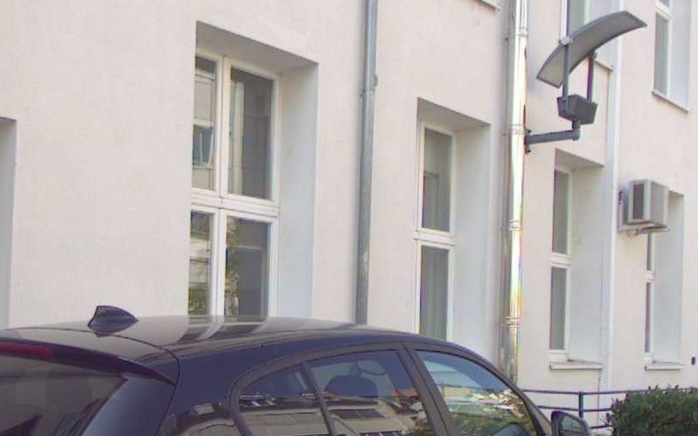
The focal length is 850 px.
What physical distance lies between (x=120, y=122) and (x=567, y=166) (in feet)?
24.9

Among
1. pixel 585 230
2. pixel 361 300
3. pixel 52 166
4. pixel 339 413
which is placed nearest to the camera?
pixel 339 413

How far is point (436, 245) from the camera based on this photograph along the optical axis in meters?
9.67

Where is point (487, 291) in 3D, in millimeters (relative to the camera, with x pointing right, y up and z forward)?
(1408, -752, 9403)

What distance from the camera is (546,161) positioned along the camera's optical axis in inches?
445

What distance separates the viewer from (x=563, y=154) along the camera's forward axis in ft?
37.6

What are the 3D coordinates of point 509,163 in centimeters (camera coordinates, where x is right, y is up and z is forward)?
(159, 52, 939)

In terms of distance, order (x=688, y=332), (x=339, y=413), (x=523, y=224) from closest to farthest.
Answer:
(x=339, y=413) → (x=523, y=224) → (x=688, y=332)

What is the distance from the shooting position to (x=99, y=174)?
5.43 meters

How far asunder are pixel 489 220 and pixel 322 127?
2.82 m

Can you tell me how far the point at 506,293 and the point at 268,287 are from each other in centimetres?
299

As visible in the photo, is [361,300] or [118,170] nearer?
[118,170]

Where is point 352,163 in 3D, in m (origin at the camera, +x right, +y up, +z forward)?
(0.00, 0.44, 7.60)

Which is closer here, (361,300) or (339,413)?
(339,413)

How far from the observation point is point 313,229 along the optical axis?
7.17 metres

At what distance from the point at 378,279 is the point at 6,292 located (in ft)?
12.5

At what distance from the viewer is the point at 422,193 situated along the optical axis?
9.74 m

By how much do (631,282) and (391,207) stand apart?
5.63 metres

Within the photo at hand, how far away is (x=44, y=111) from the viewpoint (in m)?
5.12

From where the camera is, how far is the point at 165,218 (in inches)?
232

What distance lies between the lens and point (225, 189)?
8.07 metres

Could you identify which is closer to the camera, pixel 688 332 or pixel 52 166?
pixel 52 166

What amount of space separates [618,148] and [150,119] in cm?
799
